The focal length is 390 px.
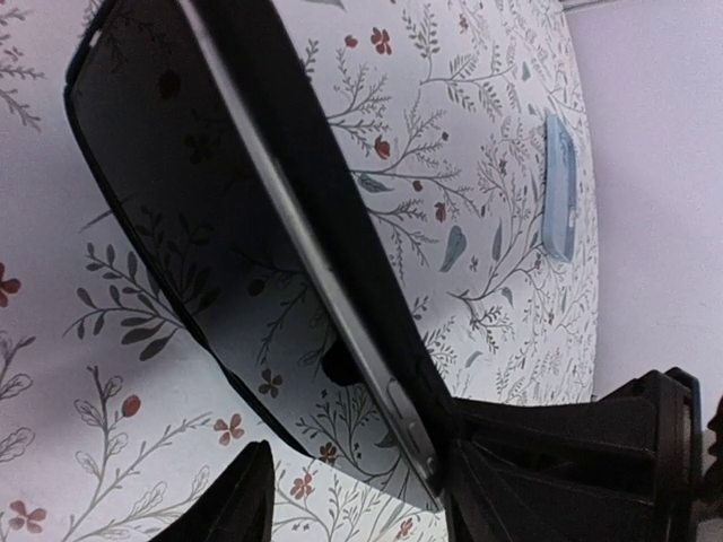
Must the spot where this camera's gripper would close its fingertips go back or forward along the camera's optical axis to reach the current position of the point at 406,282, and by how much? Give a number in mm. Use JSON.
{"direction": "forward", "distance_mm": 101}

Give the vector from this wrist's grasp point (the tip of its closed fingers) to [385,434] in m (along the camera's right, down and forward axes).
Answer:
(0.006, -0.016, -0.016)

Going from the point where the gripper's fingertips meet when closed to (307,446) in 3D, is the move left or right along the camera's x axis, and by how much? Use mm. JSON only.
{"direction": "left", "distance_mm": 18}

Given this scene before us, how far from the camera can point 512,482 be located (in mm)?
88

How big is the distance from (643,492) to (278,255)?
0.386 ft

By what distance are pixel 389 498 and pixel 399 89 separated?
226mm

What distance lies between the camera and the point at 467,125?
0.236 metres

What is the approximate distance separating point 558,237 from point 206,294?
358mm

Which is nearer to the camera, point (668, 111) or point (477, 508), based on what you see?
point (477, 508)

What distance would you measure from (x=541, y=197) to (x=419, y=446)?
321mm

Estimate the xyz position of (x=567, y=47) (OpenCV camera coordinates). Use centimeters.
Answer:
(31.6, -32.9, 45.9)

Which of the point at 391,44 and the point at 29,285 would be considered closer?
the point at 29,285

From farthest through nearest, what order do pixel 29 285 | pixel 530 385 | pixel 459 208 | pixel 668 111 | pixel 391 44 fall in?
1. pixel 668 111
2. pixel 530 385
3. pixel 459 208
4. pixel 391 44
5. pixel 29 285

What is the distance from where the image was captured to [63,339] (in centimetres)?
8.9

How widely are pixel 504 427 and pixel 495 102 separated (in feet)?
0.818

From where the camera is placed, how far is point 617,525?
2.78 inches

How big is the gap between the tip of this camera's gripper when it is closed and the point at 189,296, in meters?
0.064

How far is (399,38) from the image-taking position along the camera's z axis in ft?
0.615

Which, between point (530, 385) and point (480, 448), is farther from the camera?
point (530, 385)

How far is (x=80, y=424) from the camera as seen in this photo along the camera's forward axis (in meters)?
0.091

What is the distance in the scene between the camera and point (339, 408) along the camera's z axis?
8.4 cm

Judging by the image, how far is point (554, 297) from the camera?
36.6cm

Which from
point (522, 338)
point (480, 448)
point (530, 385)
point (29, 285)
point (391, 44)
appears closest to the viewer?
point (29, 285)

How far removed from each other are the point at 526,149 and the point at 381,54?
190 millimetres

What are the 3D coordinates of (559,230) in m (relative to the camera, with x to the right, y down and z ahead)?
(0.206, -0.036, 0.357)

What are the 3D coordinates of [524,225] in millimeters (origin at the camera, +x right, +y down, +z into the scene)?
(140, -34, 303)

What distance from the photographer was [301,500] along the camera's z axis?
0.150 metres
